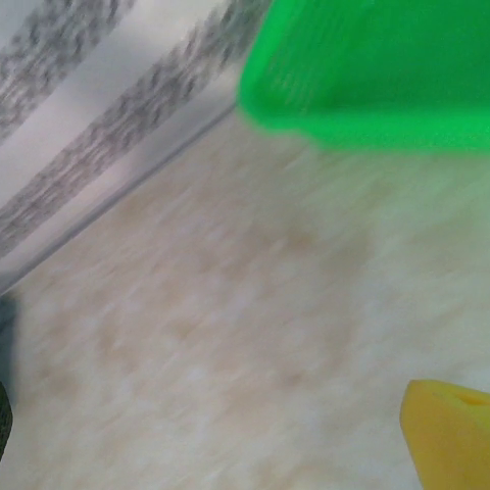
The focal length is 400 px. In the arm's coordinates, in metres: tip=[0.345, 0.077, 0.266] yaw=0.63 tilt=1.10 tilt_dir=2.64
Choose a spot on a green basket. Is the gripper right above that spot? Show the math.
Green basket: at (356, 74)
Where the gripper would land: (445, 437)
Gap right in the image ≈ 0.007 m (measured parallel to the ground, though from here the point appears left of the landing spot)
Gap up in the image ≈ 0.346 m
Image right, in the arm's axes = (cos(yaw), sin(yaw)) = (cos(0.63), sin(0.63)) = (0.808, 0.589)
Image up, in the arm's axes = (-sin(yaw), cos(yaw)) = (-0.589, 0.808)
Move = gap right × image right + gap up × image up = 0.007 × (0.808, 0.589) + 0.346 × (-0.589, 0.808) = (-0.198, 0.284) m
Target = tip + move = (0.345, 0.077) + (-0.198, 0.284) = (0.147, 0.361) m
Distance to move = √((-0.198)² + 0.284²) = 0.346 m
Lined up (within 0.02 m)? 0.346 ≥ 0.02, so no
